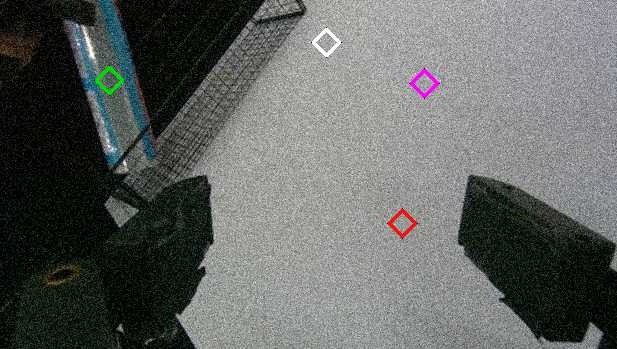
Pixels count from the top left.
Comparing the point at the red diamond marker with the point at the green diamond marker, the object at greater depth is the point at the green diamond marker.
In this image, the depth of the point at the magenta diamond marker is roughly 27.0 centimetres.
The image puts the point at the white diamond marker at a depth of 39.1 centimetres.
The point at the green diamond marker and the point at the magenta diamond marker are 35.4 centimetres apart.
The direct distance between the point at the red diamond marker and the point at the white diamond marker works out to 26.7 centimetres.
